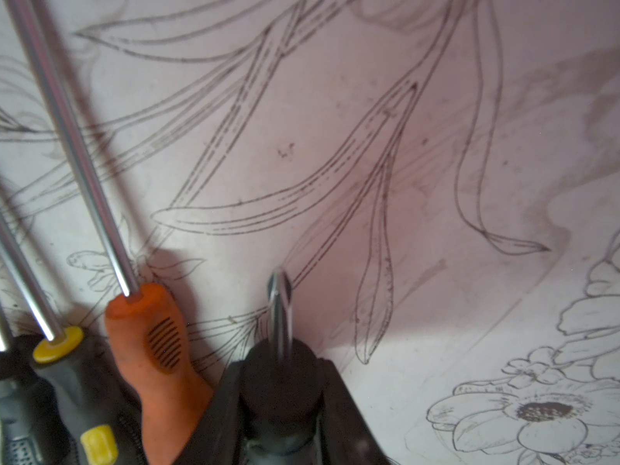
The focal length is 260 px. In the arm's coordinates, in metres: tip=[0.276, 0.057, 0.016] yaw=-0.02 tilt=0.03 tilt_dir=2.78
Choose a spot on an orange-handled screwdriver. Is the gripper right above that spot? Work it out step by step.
Orange-handled screwdriver: at (152, 347)
Where the gripper would land: (283, 349)
Offset right in the image ≈ -0.039 m
Offset up in the image ≈ 0.021 m
Image right, in the arm's axes = (cos(yaw), sin(yaw)) = (cos(-0.02), sin(-0.02)) = (1.000, -0.020)
Image up, in the arm's axes = (-sin(yaw), cos(yaw)) = (0.020, 1.000)
Move = offset right · image right + offset up · image up = -0.039 · (1.000, -0.020) + 0.021 · (0.020, 1.000) = (-0.039, 0.022) m
Target = tip + move = (0.276, 0.057) + (-0.039, 0.022) = (0.237, 0.079) m
Length of the move = √((-0.039)² + 0.022²) = 0.045 m
Lined up (within 0.02 m)? 0.045 ≥ 0.02, so no
